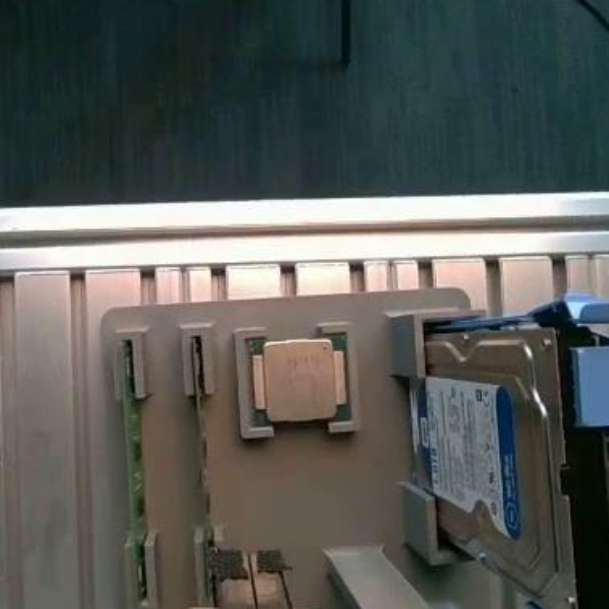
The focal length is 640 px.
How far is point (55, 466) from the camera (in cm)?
35.5
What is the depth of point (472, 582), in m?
0.355
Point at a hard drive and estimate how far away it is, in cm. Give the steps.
Position in the image: (529, 484)
Opposite edges: (510, 329), (532, 600)
Span in pixels = √((532 - 510)² + (600 - 329)²) = 272 px
Physical span ≈ 10.1 cm
Depth = focal length · physical span / span in pixels = 640 · 10.1 / 272 = 23.8 cm
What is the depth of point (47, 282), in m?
0.360
